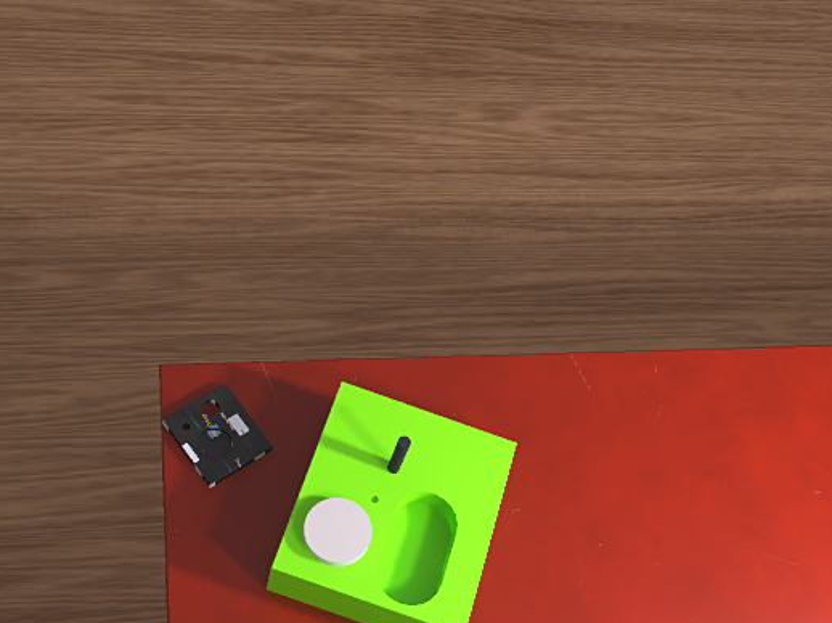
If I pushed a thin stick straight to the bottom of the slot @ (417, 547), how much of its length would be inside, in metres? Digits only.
0.025

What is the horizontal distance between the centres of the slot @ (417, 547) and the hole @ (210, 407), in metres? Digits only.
0.219

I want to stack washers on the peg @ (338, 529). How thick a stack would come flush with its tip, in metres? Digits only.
0.009

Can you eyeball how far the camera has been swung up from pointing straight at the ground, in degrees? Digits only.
33

